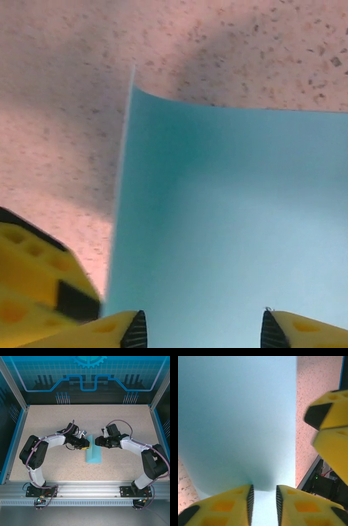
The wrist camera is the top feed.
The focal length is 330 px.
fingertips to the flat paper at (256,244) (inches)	3.0
